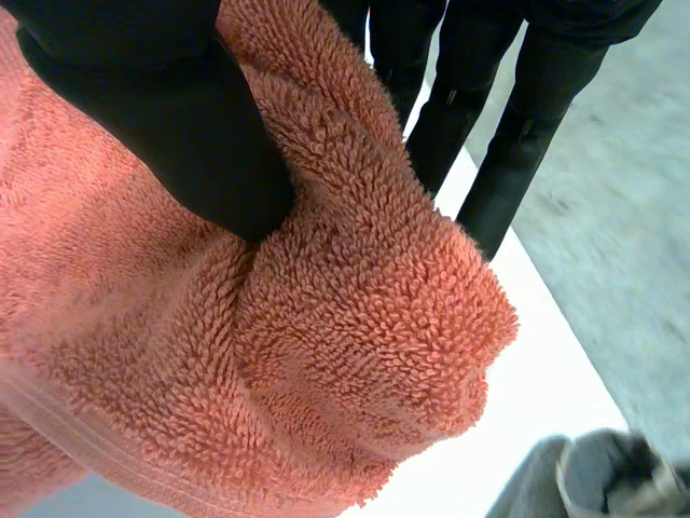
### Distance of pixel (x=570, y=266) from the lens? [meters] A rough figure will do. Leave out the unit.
0.60

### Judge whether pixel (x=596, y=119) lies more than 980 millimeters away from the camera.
No

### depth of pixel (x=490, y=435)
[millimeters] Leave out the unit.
355

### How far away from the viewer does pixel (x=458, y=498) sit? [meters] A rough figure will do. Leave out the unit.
0.30

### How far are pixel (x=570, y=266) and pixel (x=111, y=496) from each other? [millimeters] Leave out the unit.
600

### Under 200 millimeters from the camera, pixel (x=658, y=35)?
No

